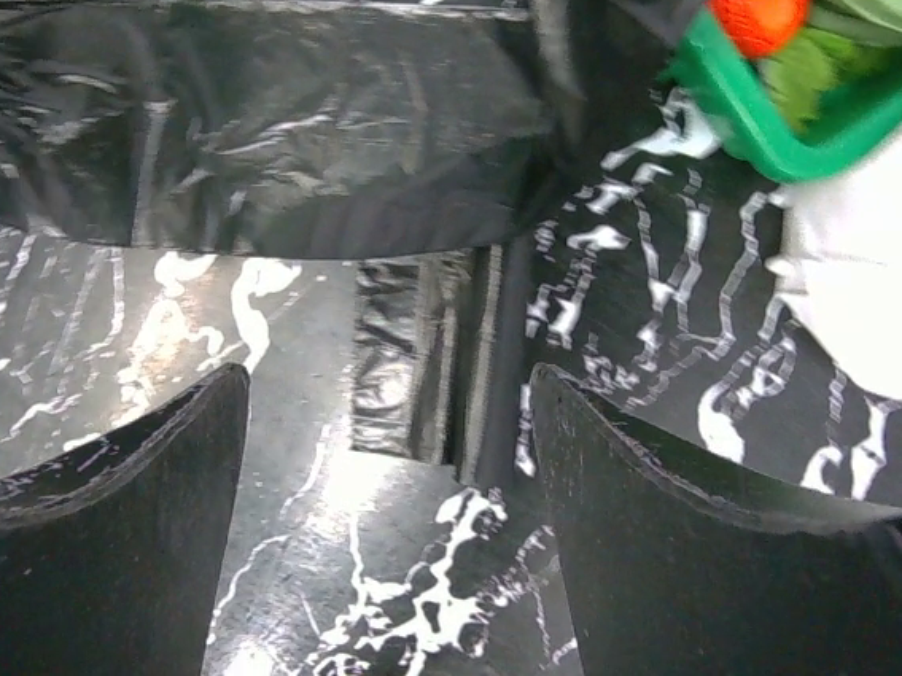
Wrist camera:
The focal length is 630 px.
> Which side of the trash bag at <97, 88> would you tap to send it away from the middle of the picture, right or left?
right
> If the left and right halves of the photo were swapped, would the part of the green tray at <861, 112> end up in the left half?
yes
